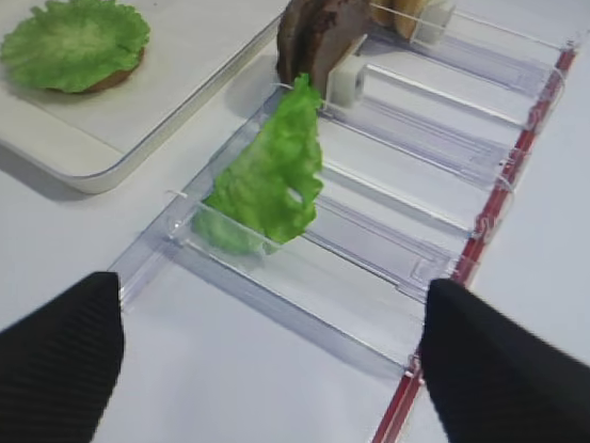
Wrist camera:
Q: Point x=546, y=31 is how far from the camera?
A: 473 mm.
Q: How far off is point x=12, y=234 from whoever took this picture?
A: 335 mm.
Q: what is distance of point x=341, y=244 to the camera
A: 339 mm.
Q: If I'm looking through this camera, how far away is point x=233, y=130?
A: 394 mm.
Q: Quick check: how far is point x=233, y=130 from point x=240, y=207?
A: 105 mm.
Q: What distance is point x=96, y=172 from the camera at?
A: 364 mm.
Q: Identify whichever of point x=60, y=313 and point x=240, y=207 lies farther from the camera.
A: Point x=240, y=207.
